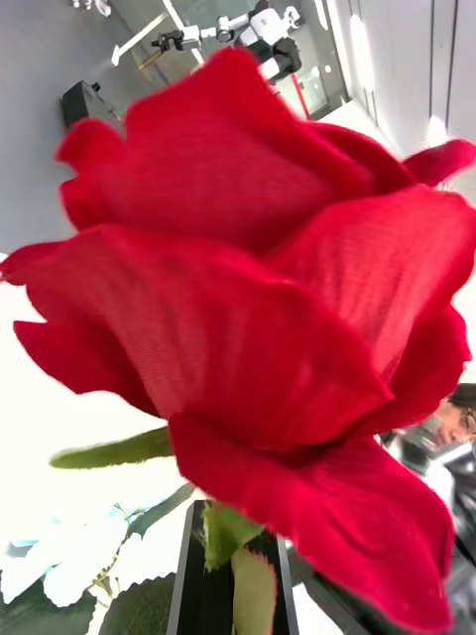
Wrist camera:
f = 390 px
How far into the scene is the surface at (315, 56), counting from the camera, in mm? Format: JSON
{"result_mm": 5245}

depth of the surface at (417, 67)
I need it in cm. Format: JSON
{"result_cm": 428.3}

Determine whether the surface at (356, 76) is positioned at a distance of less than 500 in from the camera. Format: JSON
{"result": true}

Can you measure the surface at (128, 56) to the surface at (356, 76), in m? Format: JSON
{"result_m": 3.279}

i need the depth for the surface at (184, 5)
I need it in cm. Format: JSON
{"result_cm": 403.7}

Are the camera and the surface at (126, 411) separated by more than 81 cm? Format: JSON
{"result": false}

